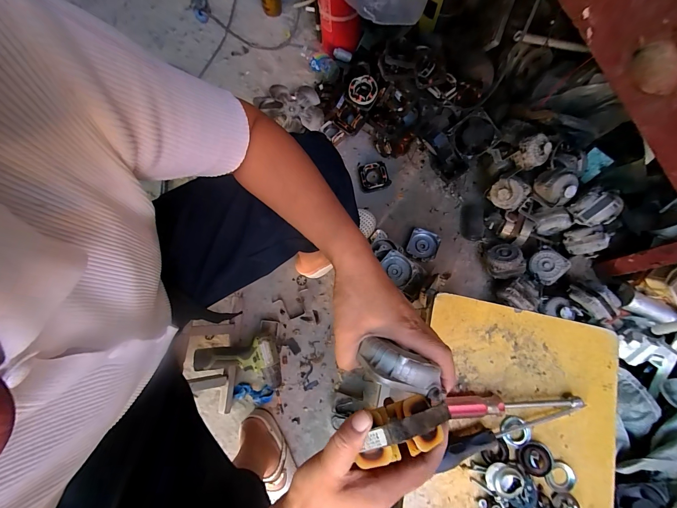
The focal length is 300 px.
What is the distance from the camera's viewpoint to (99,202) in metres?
0.208

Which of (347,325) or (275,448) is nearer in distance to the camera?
(347,325)

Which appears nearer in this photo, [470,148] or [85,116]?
[85,116]

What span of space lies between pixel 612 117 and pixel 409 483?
3.226 feet

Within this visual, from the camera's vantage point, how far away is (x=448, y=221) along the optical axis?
0.880m

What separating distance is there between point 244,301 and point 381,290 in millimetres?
619

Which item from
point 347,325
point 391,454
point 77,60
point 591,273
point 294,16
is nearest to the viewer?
point 77,60

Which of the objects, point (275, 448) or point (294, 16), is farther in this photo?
point (294, 16)

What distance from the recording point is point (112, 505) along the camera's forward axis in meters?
0.351

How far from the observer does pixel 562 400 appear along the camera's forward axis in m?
0.358

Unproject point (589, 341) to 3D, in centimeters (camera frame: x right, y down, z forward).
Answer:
(31.3, 10.9, 37.6)

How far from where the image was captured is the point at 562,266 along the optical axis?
75.7cm

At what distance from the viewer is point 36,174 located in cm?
16.2

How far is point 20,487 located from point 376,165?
86.5 cm

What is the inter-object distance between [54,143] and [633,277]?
100.7cm

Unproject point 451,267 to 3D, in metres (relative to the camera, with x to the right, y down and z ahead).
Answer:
(0.317, 0.039, 0.842)

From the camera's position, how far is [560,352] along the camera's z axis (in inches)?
14.81

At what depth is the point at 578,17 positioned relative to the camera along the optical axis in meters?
0.357

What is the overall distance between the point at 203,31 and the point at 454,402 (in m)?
1.285

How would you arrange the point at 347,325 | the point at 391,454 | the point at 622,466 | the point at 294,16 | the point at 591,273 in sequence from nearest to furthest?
the point at 391,454 → the point at 347,325 → the point at 622,466 → the point at 591,273 → the point at 294,16

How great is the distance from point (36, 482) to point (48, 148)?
0.696ft

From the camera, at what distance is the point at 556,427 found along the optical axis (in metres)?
0.361

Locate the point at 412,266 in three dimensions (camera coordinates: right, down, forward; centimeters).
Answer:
(17.7, 3.0, 72.3)
